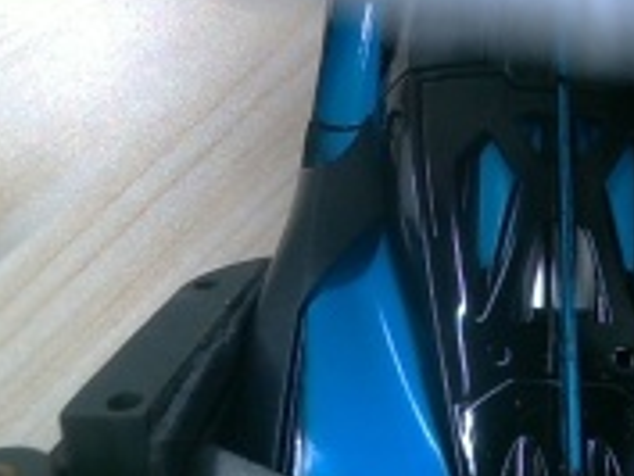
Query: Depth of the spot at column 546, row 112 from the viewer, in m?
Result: 0.080 meters
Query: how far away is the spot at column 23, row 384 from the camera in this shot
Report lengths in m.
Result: 0.117 meters
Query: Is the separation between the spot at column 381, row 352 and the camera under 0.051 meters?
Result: No
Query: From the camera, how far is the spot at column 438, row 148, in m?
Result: 0.082 meters
